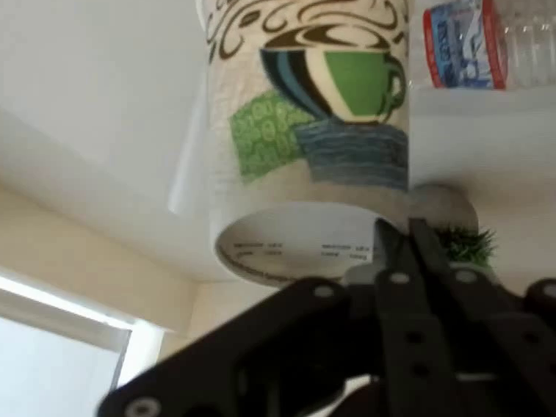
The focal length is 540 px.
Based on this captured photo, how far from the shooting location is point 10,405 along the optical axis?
0.818 m

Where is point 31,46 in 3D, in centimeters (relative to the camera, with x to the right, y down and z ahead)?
(-20.8, -13.7, 46.2)

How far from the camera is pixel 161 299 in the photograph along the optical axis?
0.944m

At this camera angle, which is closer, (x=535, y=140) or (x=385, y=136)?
(x=385, y=136)

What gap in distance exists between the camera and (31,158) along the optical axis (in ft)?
2.136

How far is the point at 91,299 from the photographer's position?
832 mm

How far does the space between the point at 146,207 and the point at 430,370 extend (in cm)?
67.7

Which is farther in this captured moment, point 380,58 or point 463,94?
point 463,94

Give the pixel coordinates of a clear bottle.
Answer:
[551,38]

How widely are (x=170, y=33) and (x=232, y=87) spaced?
28.6 cm

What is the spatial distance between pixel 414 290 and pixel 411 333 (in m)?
0.025

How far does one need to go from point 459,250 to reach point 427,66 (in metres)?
0.244

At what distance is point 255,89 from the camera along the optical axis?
15.4 cm

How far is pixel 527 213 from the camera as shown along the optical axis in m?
0.582

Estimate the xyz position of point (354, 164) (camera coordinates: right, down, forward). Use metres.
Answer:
(0.021, -0.012, 0.148)

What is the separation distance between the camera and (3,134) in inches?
23.96

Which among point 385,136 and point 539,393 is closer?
point 539,393

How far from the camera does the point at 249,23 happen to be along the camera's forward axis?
0.159 metres
